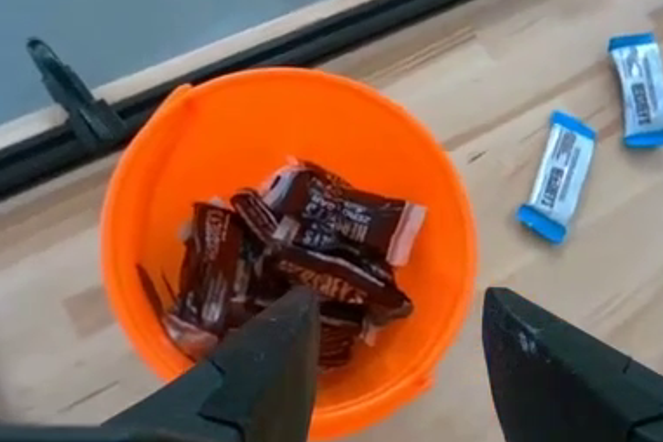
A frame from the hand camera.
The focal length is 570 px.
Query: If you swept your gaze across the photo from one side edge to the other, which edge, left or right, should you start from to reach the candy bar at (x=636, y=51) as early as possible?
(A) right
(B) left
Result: (A) right
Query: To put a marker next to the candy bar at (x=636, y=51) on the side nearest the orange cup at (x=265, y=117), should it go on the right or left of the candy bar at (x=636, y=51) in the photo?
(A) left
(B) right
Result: (A) left
